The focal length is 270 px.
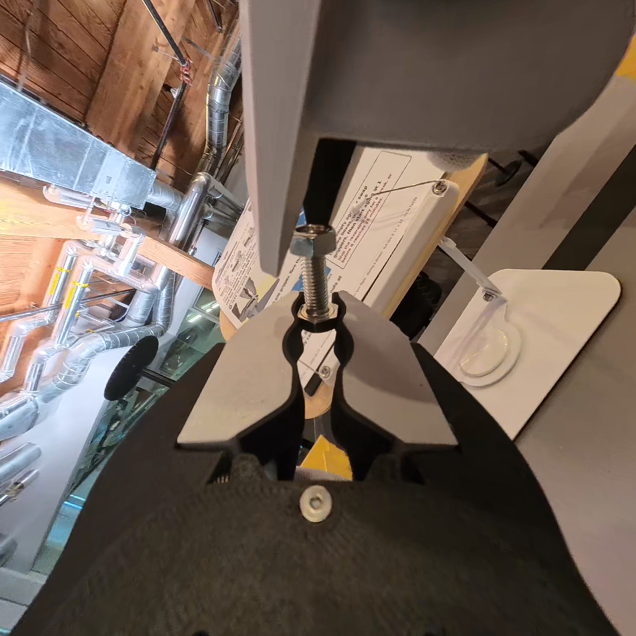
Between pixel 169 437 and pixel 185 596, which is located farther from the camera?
pixel 169 437

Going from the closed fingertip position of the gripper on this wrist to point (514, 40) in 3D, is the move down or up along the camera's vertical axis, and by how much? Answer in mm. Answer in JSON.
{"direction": "up", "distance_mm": 32}

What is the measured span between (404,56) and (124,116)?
3189 millimetres

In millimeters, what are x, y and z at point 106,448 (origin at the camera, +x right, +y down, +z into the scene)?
(-3613, 2232, 4558)

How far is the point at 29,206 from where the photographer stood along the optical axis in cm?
159.0

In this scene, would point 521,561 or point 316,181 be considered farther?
point 316,181

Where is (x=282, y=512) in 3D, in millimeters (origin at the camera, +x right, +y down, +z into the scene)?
(-6, 35, 48)

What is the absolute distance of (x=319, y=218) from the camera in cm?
10.2

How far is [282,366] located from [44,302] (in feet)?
10.847

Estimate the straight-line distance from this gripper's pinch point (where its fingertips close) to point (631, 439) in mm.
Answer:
233

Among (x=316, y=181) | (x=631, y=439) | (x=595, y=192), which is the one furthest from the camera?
(x=595, y=192)

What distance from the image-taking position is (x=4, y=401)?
85.16 inches

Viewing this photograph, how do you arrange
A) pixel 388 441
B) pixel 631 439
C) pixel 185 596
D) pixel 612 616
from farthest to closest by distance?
pixel 631 439
pixel 612 616
pixel 388 441
pixel 185 596

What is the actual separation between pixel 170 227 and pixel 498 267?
2937 mm

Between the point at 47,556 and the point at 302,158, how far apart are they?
5.679 meters

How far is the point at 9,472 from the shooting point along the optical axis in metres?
2.576

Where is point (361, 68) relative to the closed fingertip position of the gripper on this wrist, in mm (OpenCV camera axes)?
(7, -33, -97)

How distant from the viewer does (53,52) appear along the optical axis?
1.814 meters

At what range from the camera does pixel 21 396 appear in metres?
2.268

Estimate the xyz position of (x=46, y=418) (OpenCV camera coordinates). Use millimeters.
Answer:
(-2826, 1044, 2781)

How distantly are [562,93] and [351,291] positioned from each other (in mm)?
230

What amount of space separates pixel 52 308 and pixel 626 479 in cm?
330.0

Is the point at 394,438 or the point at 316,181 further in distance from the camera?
the point at 316,181

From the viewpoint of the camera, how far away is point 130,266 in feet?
7.395

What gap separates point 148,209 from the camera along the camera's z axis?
119.25 inches

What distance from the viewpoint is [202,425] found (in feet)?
0.219

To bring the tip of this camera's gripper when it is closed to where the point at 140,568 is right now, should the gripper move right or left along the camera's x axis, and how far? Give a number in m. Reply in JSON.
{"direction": "left", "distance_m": 0.028}
